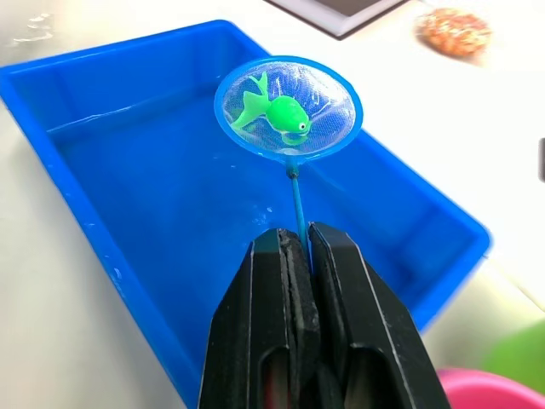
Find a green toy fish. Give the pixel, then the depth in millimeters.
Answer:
[278, 109], 165 millimeters

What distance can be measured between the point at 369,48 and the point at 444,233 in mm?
341

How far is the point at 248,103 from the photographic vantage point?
16.5 cm

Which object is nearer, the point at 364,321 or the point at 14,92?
the point at 364,321

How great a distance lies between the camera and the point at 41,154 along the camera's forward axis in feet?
0.625

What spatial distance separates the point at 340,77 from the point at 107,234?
0.143 m

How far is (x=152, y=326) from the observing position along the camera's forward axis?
141mm

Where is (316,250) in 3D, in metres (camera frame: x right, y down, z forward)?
(0.010, 0.012, 0.080)

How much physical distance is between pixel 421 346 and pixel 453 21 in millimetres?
551

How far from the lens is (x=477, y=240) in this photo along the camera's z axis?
198 millimetres

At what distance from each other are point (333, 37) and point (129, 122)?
1.034ft

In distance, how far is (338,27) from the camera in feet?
1.506

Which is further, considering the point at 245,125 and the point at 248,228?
the point at 248,228

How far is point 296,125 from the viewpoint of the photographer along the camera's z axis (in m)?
0.161

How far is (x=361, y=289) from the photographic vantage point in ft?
0.211

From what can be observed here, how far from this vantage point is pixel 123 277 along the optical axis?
0.152m

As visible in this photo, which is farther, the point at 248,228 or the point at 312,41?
the point at 312,41

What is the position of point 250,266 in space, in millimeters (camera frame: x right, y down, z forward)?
(-5, 14, 71)
